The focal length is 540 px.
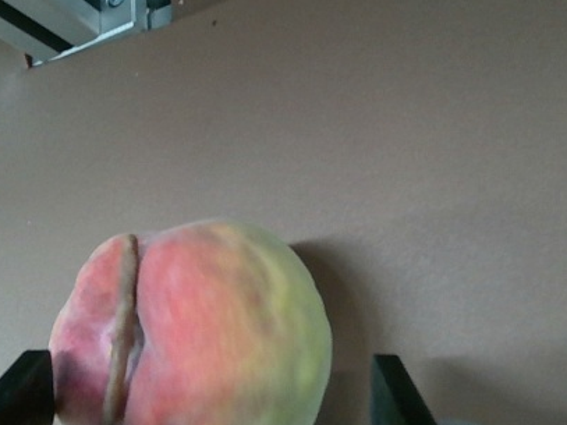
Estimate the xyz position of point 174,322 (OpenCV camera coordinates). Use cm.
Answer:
(-2.8, 2.8, 14.1)

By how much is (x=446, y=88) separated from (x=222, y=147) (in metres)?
0.091

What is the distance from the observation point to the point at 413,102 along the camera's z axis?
196 millimetres

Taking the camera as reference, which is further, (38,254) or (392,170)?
(38,254)

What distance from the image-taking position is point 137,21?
0.836 ft

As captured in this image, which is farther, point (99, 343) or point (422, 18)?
point (422, 18)

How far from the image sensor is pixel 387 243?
18.9cm

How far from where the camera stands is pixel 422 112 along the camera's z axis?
19.4cm

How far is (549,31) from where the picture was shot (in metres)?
0.183

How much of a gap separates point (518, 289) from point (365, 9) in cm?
11.9

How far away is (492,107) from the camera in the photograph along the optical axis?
0.185m

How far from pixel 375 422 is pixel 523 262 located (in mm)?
68

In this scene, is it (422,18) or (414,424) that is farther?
(422,18)

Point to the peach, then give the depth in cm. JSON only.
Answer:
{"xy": [194, 376], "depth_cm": 13.7}

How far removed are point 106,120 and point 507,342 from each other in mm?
193

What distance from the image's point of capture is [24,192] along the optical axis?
263mm

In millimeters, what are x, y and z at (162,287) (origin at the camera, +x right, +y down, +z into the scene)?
(-33, 20, 146)

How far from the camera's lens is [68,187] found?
0.828 feet
